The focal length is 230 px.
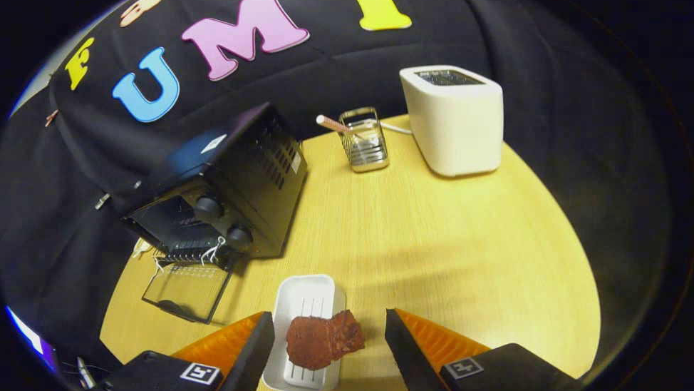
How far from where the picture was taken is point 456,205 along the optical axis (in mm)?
314

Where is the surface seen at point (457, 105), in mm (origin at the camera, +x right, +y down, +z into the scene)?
(140, -132, 251)

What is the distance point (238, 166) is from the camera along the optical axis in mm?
273

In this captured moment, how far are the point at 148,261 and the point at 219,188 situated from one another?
1.721 feet

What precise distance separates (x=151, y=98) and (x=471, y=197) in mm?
1003

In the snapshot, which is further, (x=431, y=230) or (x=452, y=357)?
(x=431, y=230)

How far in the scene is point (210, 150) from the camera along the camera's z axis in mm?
261

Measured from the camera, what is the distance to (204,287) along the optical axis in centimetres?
32.7

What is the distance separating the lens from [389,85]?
0.643 metres

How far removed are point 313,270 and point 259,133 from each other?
9.86 inches

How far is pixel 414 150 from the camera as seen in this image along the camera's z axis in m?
0.459

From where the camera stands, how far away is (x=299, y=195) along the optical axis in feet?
1.496

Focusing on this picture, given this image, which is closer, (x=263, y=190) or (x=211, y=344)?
(x=211, y=344)

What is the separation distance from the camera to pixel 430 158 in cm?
36.6

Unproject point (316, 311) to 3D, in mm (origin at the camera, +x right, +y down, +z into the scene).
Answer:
(-31, 145, 225)

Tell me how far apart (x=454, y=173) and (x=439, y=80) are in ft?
0.686

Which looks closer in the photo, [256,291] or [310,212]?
[256,291]

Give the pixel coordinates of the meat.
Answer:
[324, 340]
